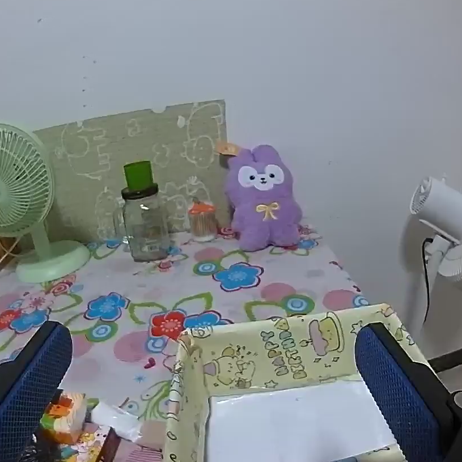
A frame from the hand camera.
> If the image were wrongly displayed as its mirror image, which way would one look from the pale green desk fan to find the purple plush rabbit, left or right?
Left.
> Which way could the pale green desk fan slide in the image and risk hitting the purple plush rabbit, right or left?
Right.
